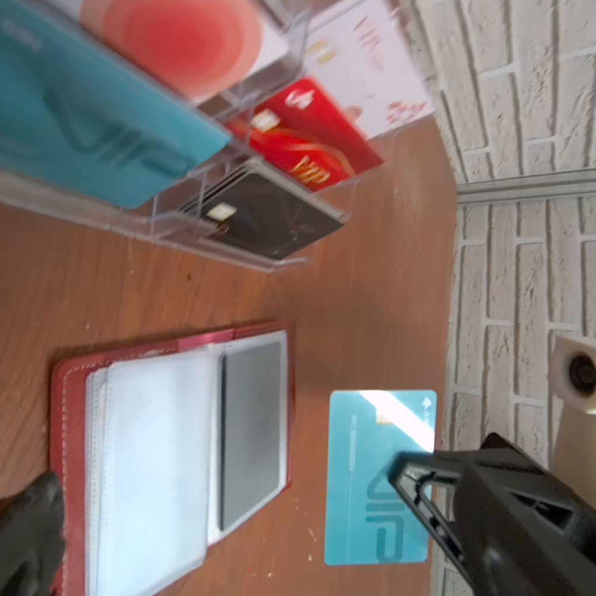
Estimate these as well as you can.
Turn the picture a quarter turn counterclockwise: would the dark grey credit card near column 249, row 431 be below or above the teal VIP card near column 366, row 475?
below
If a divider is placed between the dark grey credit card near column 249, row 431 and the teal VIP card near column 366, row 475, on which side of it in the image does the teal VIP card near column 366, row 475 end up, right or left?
right
